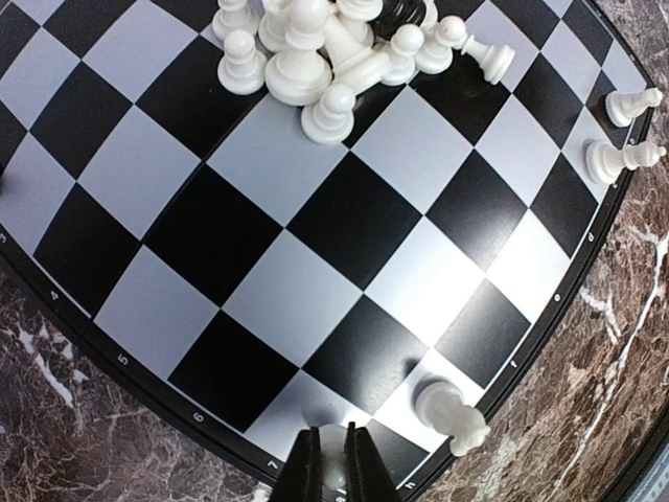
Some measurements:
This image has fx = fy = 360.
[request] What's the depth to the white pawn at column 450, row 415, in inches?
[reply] About 4.0 in from the camera.
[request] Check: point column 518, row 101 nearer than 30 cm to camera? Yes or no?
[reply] Yes
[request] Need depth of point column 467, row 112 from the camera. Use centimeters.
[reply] About 11.3 cm from the camera.
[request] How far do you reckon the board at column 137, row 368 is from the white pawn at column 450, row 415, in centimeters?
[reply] The distance is about 10.2 cm.
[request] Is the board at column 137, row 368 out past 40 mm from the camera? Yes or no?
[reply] Yes
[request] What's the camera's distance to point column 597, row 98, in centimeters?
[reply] Maybe 12.3 cm.
